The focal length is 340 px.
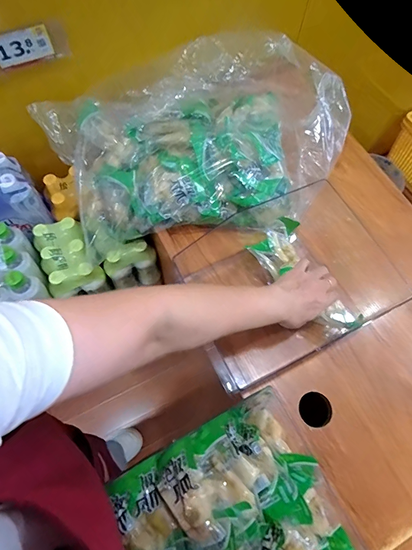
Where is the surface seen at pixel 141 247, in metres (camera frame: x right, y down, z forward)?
(-0.134, -0.056, 0.711)

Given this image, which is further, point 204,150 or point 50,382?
point 204,150

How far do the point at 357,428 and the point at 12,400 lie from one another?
514 mm

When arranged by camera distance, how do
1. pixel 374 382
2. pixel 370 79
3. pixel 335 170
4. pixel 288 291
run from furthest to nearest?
pixel 370 79 > pixel 335 170 > pixel 374 382 > pixel 288 291

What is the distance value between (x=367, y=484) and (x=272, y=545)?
208 mm

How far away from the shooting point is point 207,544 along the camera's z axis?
36.6cm

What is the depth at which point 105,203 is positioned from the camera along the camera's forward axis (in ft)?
2.159

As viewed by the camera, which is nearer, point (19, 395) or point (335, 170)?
point (19, 395)

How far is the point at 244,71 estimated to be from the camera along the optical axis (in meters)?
0.619

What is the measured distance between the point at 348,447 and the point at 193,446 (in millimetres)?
265

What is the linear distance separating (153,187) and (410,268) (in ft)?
1.601

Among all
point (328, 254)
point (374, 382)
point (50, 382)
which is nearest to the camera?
point (50, 382)

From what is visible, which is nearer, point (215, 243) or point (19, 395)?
point (19, 395)

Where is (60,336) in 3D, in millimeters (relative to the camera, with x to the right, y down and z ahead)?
(-96, 40, 226)

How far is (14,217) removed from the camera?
68.6 centimetres

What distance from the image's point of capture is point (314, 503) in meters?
0.419

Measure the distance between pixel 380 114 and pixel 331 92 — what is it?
3.288 ft

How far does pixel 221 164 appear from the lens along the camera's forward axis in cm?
58.9

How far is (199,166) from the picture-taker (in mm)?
592

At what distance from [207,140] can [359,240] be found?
0.323 metres

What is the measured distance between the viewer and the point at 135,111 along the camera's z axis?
628mm

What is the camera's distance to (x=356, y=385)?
564mm

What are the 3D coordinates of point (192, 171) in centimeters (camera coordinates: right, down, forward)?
(-2.3, -17.8, 59.1)
